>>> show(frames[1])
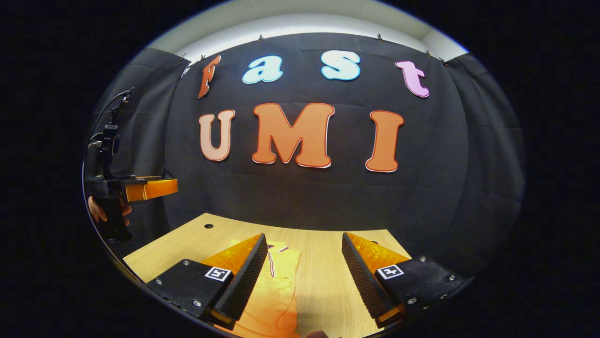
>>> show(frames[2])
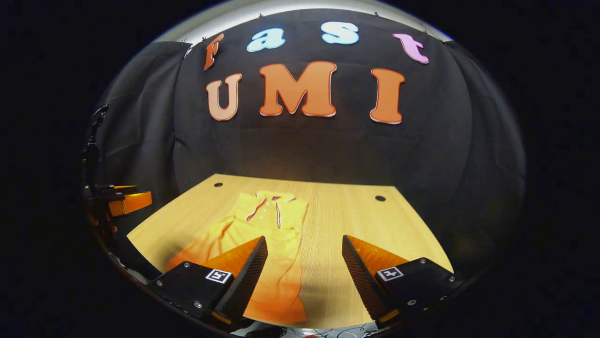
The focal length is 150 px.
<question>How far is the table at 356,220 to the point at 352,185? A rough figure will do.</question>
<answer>Approx. 13 inches.</answer>
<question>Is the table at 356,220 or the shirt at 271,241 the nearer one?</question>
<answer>The shirt.</answer>
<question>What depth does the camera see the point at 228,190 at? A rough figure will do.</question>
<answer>Approx. 27 inches.</answer>
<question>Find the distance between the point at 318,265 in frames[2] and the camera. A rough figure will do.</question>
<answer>Approx. 11 inches.</answer>
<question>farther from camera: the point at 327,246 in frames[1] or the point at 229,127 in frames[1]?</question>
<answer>The point at 229,127 in frames[1].</answer>
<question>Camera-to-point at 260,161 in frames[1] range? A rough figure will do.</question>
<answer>Approx. 27 inches.</answer>
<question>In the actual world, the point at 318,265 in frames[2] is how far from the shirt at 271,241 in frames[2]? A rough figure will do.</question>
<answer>Approx. 6 inches.</answer>
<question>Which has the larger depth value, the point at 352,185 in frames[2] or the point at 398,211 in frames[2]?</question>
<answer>The point at 352,185 in frames[2].</answer>
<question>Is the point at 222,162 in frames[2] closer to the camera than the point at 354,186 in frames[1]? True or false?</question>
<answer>False.</answer>
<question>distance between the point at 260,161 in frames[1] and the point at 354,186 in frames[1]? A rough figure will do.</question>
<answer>Approx. 18 inches.</answer>
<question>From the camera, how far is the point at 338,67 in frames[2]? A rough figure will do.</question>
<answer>Approx. 20 inches.</answer>
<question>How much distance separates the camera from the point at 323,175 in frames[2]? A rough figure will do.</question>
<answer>Approx. 31 inches.</answer>
